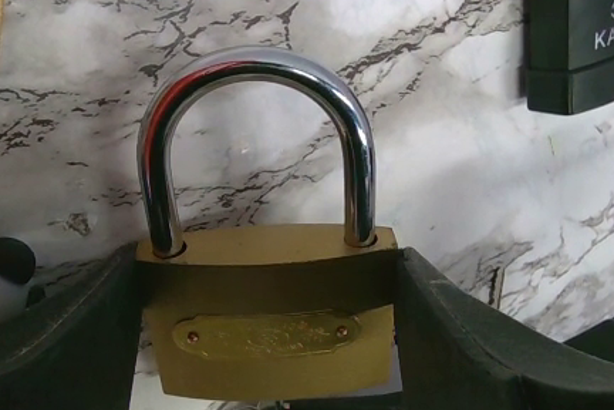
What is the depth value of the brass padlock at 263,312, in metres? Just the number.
0.140

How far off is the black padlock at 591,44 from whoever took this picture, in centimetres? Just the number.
19.8

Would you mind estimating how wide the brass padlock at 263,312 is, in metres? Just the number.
0.054

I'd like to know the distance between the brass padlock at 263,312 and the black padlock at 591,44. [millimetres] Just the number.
153

